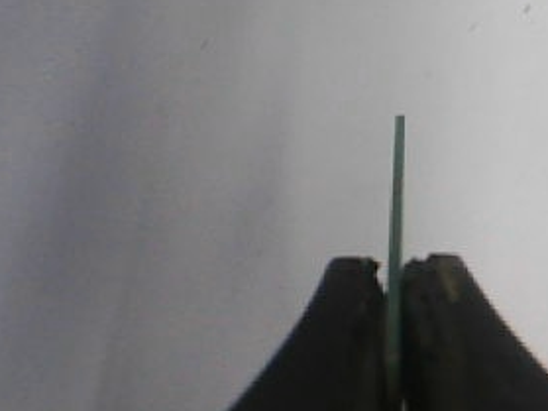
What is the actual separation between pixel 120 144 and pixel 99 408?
8.6 cm

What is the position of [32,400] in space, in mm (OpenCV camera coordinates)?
(-76, 61, 329)

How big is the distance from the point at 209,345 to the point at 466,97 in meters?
0.118

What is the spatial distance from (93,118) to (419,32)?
0.384ft

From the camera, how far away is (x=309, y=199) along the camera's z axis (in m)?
0.327

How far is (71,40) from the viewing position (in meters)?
0.348

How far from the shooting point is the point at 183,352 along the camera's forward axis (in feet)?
1.063

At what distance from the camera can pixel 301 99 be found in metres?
0.333

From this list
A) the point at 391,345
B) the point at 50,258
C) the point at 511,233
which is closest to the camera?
the point at 391,345

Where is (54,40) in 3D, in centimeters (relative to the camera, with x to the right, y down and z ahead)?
(-7.7, -5.9, 34.9)

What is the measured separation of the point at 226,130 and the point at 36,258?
0.075 m

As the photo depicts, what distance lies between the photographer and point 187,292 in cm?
32.7

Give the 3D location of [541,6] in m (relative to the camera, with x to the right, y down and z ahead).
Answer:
(0.093, -0.069, 0.326)

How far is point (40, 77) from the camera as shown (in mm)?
347

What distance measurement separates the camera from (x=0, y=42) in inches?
13.84

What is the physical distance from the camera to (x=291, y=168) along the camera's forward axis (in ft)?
1.081

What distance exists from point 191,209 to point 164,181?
0.045 feet

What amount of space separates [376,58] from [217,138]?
0.062m

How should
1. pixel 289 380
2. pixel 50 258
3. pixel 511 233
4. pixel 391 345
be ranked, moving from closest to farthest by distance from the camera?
1. pixel 289 380
2. pixel 391 345
3. pixel 511 233
4. pixel 50 258

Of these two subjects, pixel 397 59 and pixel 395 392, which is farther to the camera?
pixel 397 59

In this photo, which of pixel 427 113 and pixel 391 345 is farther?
pixel 427 113

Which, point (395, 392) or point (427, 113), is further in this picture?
point (427, 113)

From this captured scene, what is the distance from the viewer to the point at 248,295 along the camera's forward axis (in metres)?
0.324
